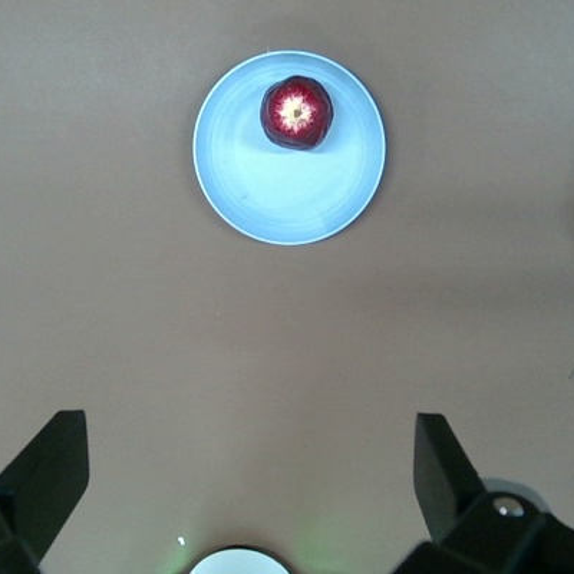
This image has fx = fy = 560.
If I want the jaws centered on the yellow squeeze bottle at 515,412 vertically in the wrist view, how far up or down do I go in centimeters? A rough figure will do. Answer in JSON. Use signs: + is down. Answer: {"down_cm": null}
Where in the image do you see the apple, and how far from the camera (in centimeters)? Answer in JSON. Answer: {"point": [296, 112], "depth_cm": 51}
